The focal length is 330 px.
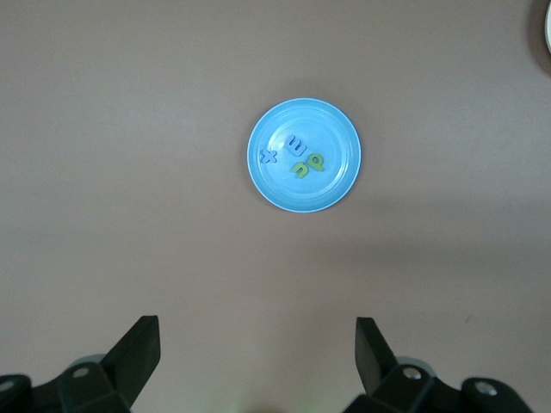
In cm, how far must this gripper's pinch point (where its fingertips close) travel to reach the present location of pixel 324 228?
47.7

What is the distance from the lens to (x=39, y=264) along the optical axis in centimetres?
66.0

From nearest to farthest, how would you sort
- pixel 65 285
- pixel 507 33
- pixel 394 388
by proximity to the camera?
pixel 394 388 < pixel 507 33 < pixel 65 285

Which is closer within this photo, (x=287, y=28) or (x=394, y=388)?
(x=394, y=388)

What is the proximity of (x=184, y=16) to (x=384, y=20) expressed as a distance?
13.65 inches

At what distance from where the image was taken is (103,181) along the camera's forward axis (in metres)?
0.630

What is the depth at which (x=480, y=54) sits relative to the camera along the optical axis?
1.881ft

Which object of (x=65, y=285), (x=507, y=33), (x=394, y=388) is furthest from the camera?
(x=65, y=285)

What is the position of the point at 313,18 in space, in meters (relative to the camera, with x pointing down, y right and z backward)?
(-0.332, 0.061, -0.573)

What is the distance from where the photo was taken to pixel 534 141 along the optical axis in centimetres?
59.4

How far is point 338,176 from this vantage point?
1.973 ft

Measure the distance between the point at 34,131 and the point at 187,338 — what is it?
19.44 inches

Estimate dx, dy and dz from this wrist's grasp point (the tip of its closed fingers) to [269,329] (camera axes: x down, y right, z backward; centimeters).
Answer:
(17.6, -0.6, -50.3)

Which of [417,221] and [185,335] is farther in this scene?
[185,335]

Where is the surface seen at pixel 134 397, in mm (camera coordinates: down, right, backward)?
(73, -56, -129)

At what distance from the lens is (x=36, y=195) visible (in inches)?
25.12

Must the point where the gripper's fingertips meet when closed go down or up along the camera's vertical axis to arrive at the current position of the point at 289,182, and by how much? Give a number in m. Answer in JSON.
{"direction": "up", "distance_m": 0.112}

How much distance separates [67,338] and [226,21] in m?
0.697

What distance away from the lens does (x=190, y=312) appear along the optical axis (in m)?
0.667

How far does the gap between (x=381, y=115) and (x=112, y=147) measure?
49.8 cm

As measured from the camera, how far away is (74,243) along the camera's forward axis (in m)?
0.651

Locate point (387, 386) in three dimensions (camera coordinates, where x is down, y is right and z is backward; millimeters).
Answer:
(53, 33, -99)

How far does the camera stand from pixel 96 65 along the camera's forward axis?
0.596m

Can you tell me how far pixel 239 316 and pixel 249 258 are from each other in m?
0.122

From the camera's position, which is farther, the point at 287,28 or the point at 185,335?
the point at 185,335

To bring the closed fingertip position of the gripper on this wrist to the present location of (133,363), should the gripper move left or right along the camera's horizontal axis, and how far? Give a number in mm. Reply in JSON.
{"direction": "left", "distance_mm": 44}

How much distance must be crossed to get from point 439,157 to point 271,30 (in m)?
0.376
